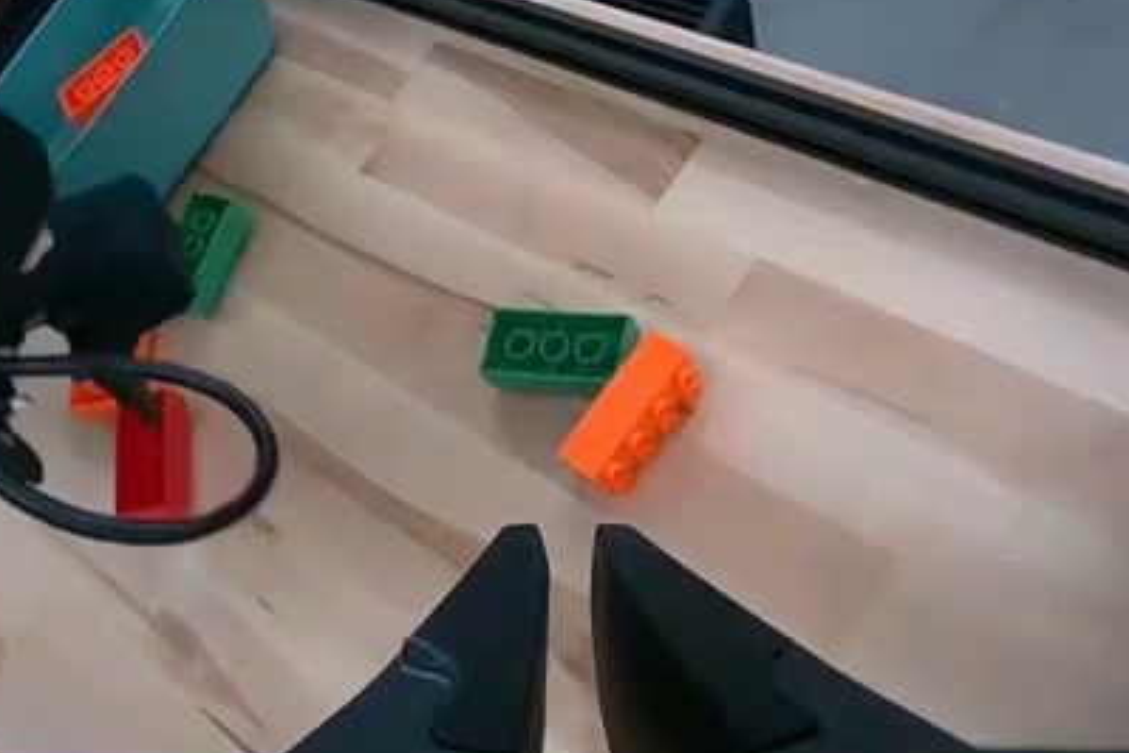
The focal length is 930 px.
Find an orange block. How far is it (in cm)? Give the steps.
Pixel: (643, 409)
Edges: (588, 479), (683, 352)
Size in pixels = √((683 - 588)² + (479 - 352)²) = 159 px
True size ≈ 6.3 cm
Depth = focal length × true size / size in pixels = 930 × 6.3 / 159 = 36.8 cm
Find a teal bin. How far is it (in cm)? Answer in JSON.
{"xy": [182, 80], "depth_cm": 50.4}
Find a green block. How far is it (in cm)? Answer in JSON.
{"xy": [553, 352], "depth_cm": 40.4}
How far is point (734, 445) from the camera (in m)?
0.379
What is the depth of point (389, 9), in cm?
53.5
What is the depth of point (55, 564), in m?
0.483
